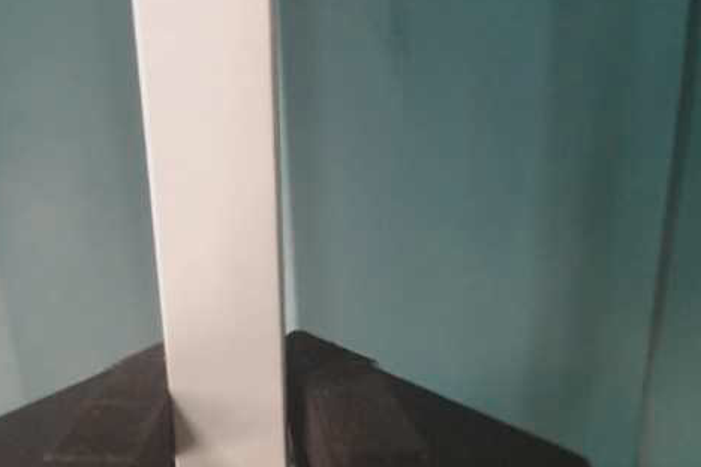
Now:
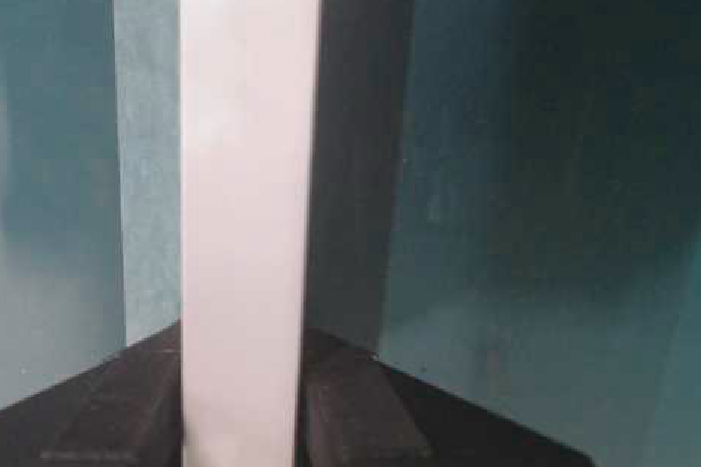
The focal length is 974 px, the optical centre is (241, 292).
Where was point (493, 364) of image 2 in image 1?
[398, 17]
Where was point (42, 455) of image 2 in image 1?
on the gripper
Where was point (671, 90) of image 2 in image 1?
out of view
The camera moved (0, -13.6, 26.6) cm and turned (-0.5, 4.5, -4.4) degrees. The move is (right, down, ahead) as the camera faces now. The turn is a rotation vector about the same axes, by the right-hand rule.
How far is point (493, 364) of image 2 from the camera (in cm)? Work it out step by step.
In image 1: (398, 17)
Lens distortion: small
With the camera's turn undone = (398, 17) rotated by (0.5, -4.5, 4.4) degrees = (341, 21)
Disparity in y = 21 − 364 = -343 px
Pixels from centre = 21 − 292 = -271 px
Depth = (focal length × move down − pixels from centre × move ahead) ÷ disparity = (974 × (-13.6) − (-271) × 26.6) ÷ (-343) = (-13246.4 − (-7208.6)) ÷ (-343) = -6037.8 ÷ (-343) = 17.6 cm
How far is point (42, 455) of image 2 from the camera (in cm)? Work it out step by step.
In image 1: it moves with the camera, so can't triangulate
Depth by eye ≈ 9.1 cm
